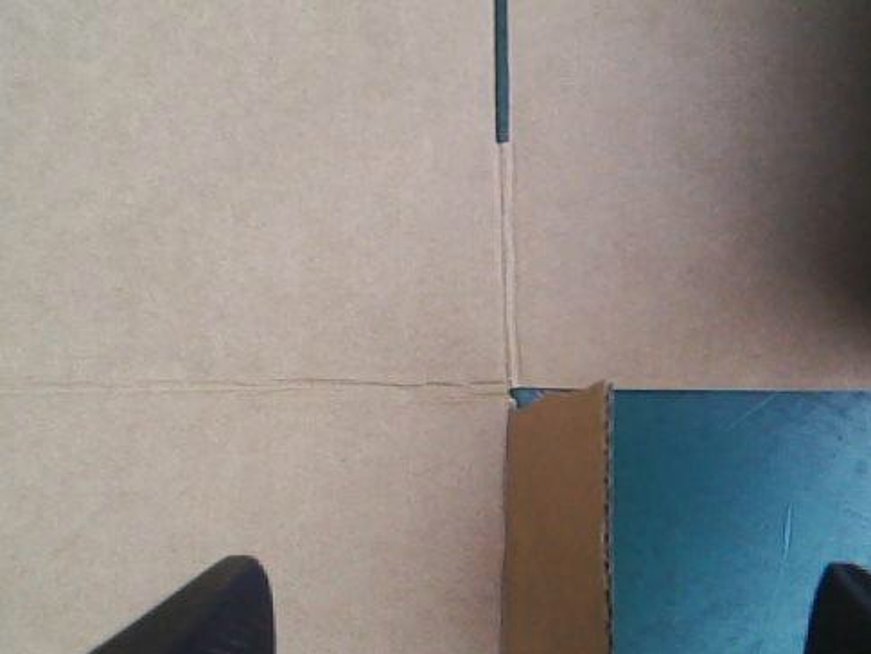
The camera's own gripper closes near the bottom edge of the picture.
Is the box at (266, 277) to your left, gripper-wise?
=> Yes.
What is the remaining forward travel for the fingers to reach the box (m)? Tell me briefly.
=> It's 0.123m.
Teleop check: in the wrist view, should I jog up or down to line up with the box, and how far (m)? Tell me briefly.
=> Around 0.019m up, I think.
